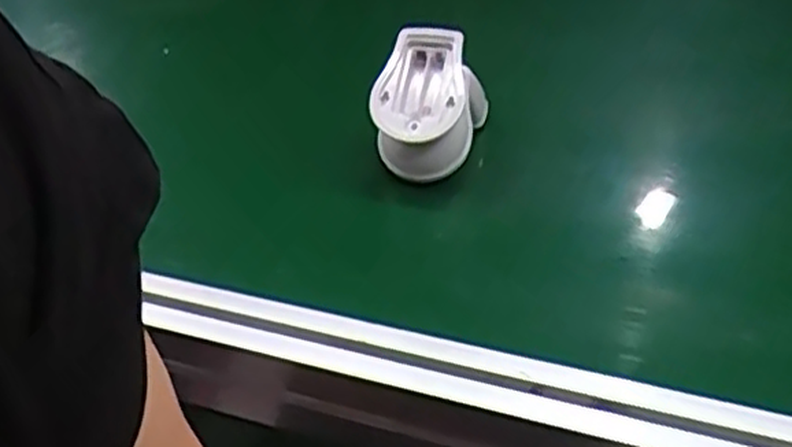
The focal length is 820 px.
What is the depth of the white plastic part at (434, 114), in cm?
55.5
